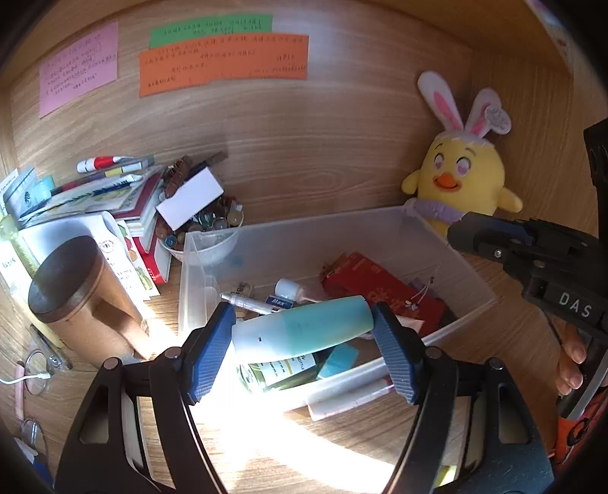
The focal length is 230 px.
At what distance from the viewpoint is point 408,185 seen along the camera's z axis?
1.224 feet

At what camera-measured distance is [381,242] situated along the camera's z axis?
29.0 cm

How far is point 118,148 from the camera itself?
0.211 meters

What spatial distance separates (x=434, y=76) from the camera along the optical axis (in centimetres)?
24.5

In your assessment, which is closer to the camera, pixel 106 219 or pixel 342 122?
pixel 106 219

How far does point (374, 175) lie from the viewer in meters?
0.365

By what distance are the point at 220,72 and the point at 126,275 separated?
250mm

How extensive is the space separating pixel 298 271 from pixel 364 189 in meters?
0.197

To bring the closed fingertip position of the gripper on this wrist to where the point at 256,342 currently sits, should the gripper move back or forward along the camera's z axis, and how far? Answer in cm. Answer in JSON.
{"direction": "back", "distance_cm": 2.8}

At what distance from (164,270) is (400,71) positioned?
42.4 centimetres

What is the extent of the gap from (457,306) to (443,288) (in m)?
0.028

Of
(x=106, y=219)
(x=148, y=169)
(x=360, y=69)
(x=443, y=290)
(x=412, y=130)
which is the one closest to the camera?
(x=106, y=219)

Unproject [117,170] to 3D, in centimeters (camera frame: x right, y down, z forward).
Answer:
(-20.7, -8.3, 18.8)

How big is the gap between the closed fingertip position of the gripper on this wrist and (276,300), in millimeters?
104

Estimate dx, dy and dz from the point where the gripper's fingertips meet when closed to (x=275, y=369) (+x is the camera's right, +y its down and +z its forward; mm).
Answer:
(-19, 46, 7)

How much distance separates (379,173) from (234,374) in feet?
1.168

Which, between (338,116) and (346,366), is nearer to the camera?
(346,366)

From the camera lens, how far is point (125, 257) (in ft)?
0.584

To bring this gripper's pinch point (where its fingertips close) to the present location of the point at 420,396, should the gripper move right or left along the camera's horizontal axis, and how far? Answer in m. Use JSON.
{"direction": "right", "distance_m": 0.038}

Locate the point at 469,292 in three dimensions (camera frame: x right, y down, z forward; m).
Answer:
(0.164, 0.046, 0.187)

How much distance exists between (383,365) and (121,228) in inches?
9.73

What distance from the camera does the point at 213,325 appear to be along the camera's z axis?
3.56 inches

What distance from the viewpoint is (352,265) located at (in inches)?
9.80

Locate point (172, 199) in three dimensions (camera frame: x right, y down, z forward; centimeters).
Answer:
(-13.8, -4.8, 21.3)

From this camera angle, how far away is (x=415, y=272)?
271mm

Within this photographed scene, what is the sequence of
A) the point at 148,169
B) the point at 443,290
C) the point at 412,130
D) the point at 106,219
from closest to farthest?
the point at 106,219, the point at 148,169, the point at 443,290, the point at 412,130

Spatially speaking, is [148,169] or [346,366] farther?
[148,169]
